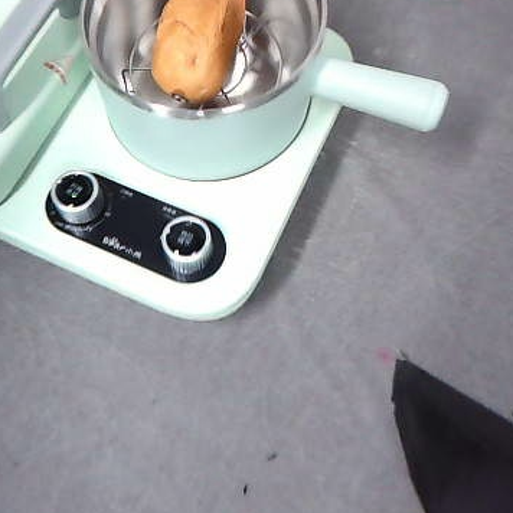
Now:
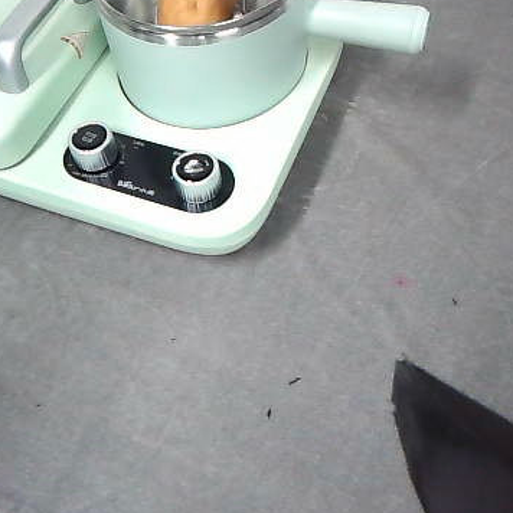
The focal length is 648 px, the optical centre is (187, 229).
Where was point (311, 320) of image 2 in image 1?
[293, 392]
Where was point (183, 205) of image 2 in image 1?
[171, 273]
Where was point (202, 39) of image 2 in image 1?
[200, 115]
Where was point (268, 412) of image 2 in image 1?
[244, 488]
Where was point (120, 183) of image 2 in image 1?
[105, 240]
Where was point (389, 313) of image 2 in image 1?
[370, 390]
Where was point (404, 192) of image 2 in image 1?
[397, 253]
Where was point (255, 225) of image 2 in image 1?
[243, 298]
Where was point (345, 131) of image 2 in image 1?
[342, 174]
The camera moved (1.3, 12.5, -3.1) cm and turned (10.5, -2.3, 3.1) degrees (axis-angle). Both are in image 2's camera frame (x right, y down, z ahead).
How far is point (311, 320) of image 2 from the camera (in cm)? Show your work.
Match in image 1: (293, 392)
Lens distortion: small
With the camera's turn undone = (293, 392) rotated by (-10.5, 2.3, -3.1) degrees = (341, 520)
Shift in y = 520 − 320 = 200 px
Pixels from centre = 520 − 229 = 291 px
Depth = (focal length × move down − pixels from centre × move ahead) / shift = (648 × 12.5 − 291 × (-3.1)) / 200 = (8100 − (-902.1)) / 200 = 9002.1 / 200 = 45.0 cm
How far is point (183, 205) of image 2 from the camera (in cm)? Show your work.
Match in image 1: (171, 273)
Lens distortion: small
With the camera's turn undone = (171, 273) rotated by (-10.5, 2.3, -3.1) degrees = (203, 395)
Shift in y = 395 − 205 = 190 px
Pixels from centre = 395 − 229 = 166 px
Depth = (focal length × move down − pixels from centre × move ahead) / shift = (648 × 12.5 − 166 × (-3.1)) / 190 = (8100 − (-514.6)) / 190 = 8614.6 / 190 = 45.3 cm
